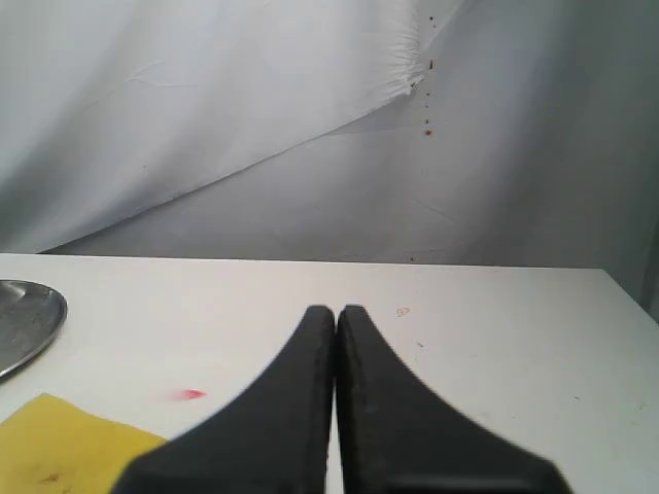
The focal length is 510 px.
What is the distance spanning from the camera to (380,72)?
89.1 centimetres

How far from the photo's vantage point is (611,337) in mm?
551

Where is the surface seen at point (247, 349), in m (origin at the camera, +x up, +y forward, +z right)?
(-0.126, 0.523, -0.083)

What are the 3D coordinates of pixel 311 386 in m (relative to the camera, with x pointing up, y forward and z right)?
(-0.026, 0.082, -0.003)

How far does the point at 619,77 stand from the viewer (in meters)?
0.861

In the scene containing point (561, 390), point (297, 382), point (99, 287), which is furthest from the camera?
point (99, 287)

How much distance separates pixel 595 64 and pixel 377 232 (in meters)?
0.472

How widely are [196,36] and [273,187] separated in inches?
11.54

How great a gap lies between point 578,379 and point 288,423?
1.611ft

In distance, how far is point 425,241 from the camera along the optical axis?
3.288 ft

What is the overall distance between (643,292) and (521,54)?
0.516 meters

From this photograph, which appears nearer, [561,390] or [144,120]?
[561,390]

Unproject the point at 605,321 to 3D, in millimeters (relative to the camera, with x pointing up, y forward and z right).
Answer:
(-107, 581, 315)

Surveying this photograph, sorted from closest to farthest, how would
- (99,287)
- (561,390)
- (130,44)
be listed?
(561,390) → (99,287) → (130,44)

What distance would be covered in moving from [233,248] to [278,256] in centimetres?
9.1

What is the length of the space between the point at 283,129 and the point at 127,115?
0.276 metres

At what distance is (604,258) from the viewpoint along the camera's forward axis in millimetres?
982

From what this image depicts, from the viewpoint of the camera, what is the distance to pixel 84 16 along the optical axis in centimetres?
85.7

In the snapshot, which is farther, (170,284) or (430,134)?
(430,134)

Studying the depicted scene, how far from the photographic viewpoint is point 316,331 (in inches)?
4.32

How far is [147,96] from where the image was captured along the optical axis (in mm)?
895

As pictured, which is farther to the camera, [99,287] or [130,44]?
[130,44]

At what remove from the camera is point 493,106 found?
90.7 cm
